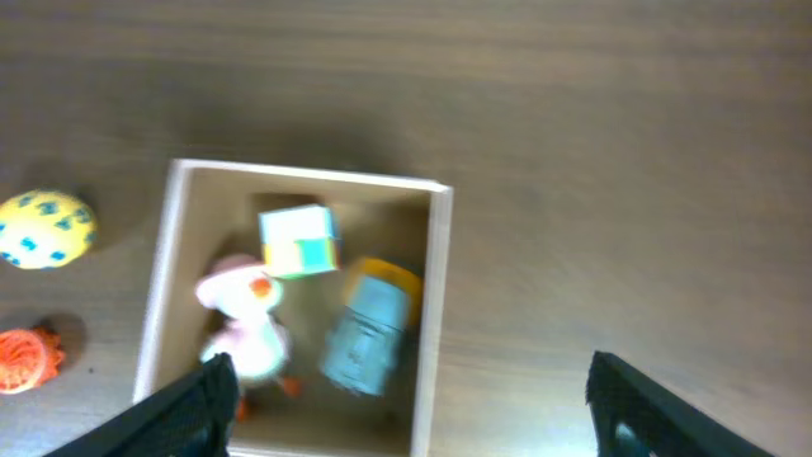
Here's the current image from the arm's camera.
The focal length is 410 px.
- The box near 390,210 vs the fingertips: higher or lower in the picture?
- The box near 390,210 is higher in the picture.
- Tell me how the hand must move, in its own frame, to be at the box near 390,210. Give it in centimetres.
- Move the gripper 1.3 cm left, 7.2 cm down and 28.0 cm forward.
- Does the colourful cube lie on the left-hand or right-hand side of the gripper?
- Left for the colourful cube.
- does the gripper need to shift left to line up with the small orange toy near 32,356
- Yes.
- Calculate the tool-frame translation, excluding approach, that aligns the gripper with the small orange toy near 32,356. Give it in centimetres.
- It's 31.4 cm left and 17.1 cm down.
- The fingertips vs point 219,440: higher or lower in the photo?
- The fingertips are higher in the photo.
